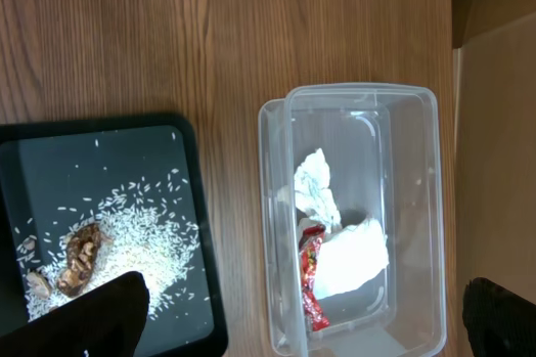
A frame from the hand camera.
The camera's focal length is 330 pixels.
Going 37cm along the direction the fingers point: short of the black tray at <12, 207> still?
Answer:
no
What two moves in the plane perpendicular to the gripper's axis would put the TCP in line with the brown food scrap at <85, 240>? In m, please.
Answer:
left 0.217m / down 0.127m
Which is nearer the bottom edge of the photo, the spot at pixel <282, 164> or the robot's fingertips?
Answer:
the robot's fingertips
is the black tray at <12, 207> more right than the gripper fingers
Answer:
no
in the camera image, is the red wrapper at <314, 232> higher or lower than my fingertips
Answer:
higher
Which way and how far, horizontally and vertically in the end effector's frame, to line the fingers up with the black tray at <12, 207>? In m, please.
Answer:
left 0.279m / down 0.092m
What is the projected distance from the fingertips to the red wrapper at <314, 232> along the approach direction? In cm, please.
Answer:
24.0cm
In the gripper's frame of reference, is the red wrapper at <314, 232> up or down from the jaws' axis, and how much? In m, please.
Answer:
down 0.155m
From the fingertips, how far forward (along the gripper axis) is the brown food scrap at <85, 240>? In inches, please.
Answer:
7.4in
